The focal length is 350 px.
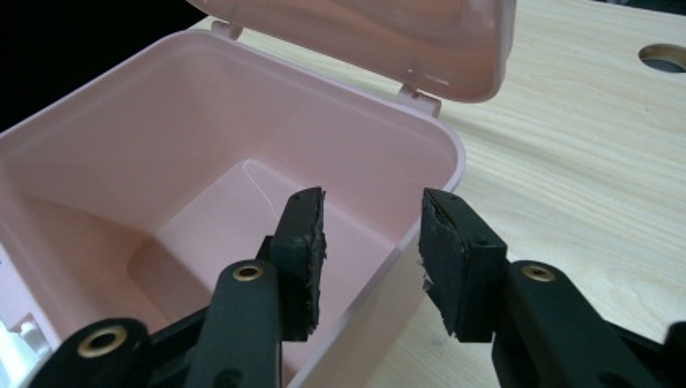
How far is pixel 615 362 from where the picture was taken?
48mm

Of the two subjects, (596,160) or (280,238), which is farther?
(596,160)

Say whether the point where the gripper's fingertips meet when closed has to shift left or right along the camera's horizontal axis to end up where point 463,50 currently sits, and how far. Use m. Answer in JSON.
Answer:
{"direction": "right", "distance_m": 0.041}

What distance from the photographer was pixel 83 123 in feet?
0.709

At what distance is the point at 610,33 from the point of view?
377 millimetres

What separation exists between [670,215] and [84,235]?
41.1 cm

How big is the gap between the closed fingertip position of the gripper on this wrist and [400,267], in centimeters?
2.6

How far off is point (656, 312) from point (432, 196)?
21.4cm

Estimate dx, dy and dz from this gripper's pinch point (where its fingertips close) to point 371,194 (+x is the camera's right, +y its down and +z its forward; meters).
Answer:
(0.011, -0.006, 0.128)

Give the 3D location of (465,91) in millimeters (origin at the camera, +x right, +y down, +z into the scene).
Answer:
(55, -46, 158)

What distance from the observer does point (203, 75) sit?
25.5 centimetres

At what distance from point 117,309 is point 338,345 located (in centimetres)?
21.7

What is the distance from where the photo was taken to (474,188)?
0.282m

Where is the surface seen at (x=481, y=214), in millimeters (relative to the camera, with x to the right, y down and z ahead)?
(106, 16, 267)

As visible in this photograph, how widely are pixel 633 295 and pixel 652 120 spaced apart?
0.171m

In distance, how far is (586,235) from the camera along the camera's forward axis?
9.69 inches

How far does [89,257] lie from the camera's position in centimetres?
24.8

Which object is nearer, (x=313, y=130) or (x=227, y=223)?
(x=313, y=130)

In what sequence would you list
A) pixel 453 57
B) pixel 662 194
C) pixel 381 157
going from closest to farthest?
pixel 453 57 < pixel 381 157 < pixel 662 194

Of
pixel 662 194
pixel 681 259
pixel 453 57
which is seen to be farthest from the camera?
pixel 662 194

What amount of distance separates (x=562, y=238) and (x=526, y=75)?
0.616 ft

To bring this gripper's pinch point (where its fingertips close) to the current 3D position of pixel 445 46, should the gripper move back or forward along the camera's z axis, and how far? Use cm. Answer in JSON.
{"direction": "forward", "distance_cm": 3.5}

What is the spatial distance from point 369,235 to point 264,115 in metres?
0.118

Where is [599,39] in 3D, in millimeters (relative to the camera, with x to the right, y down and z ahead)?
(275, -165, 374)

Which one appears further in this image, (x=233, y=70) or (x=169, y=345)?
(x=233, y=70)

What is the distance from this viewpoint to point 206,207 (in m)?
0.303

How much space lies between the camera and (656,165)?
272mm
